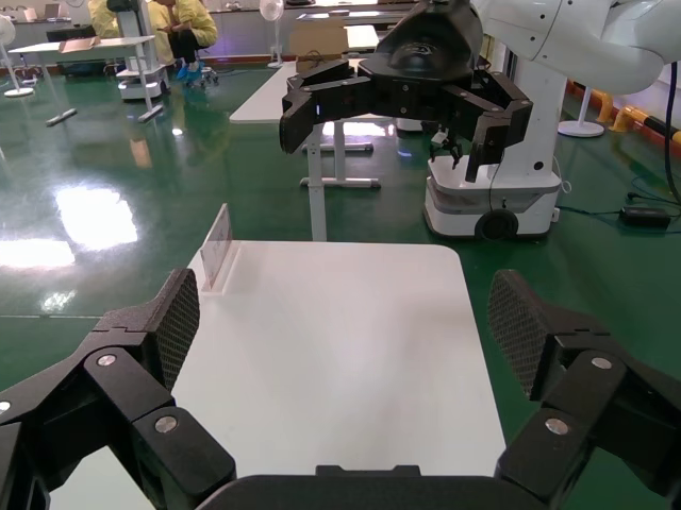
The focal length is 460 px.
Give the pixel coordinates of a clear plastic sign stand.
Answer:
[216,247]

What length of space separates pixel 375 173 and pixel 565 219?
3.615 ft

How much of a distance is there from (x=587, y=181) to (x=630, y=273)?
3.071 ft

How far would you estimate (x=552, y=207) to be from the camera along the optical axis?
2.05m

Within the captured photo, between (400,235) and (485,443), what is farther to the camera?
(400,235)

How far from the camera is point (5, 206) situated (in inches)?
97.80

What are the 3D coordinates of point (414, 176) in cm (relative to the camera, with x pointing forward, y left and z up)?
(287.0, -44.8, 47.8)

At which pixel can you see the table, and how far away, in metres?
[333,351], 0.747 metres

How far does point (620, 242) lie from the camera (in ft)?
7.01

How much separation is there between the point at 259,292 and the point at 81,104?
13.635 feet

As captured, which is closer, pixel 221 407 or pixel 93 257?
pixel 221 407

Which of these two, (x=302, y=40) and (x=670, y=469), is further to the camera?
(x=302, y=40)

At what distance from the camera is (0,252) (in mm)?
2122

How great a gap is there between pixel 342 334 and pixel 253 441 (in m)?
0.24

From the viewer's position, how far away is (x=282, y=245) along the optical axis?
3.198 ft

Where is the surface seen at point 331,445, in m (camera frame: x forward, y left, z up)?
(0.608, 0.013, -0.253)

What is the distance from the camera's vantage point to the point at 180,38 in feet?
14.49

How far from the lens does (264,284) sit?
0.87 m

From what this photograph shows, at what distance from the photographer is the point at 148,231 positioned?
2.34 meters
